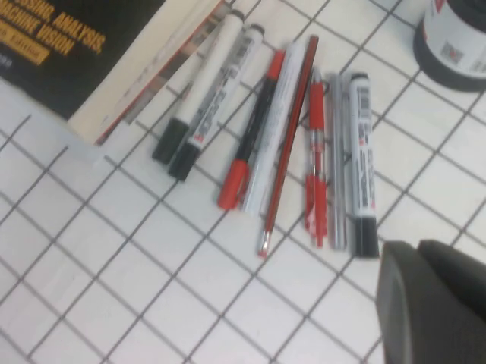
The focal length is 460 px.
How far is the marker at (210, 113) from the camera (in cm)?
38.3
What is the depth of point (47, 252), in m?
0.37
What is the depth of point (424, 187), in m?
0.34
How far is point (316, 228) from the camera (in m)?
0.34
